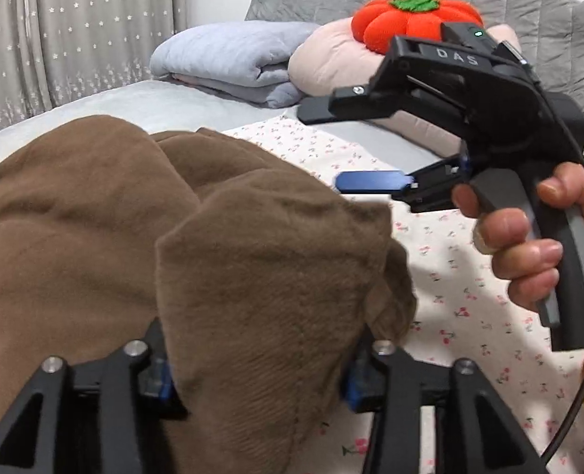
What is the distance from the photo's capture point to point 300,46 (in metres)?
0.68

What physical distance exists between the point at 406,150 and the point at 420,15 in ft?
1.20

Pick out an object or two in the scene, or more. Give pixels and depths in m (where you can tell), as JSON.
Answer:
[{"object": "pink pillow", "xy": [334, 60], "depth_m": 0.627}, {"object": "folded grey quilt", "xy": [235, 60], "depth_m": 0.690}, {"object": "orange pumpkin cushion", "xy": [405, 23], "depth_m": 0.512}, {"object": "large brown garment", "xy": [131, 253]}, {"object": "cherry-print blanket", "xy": [461, 301]}]

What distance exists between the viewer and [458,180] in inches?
6.24

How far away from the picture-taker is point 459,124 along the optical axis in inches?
4.89

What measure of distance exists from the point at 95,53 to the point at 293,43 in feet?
5.64

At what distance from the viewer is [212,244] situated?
0.249 feet

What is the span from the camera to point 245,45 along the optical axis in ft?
2.29

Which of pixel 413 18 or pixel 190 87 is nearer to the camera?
pixel 413 18

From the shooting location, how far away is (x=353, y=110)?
13.0cm

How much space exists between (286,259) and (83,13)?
2.33 metres

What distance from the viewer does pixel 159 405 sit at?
0.06 metres

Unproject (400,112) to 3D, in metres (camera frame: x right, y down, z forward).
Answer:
(0.247, -0.269, 0.567)

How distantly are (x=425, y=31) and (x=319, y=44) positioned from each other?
29.0 cm

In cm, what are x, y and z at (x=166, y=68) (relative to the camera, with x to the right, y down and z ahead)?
(-50.8, -70.2, 97.0)

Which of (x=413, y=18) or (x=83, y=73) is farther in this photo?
(x=83, y=73)

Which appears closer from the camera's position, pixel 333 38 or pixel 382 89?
pixel 382 89

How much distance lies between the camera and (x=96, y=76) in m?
1.50
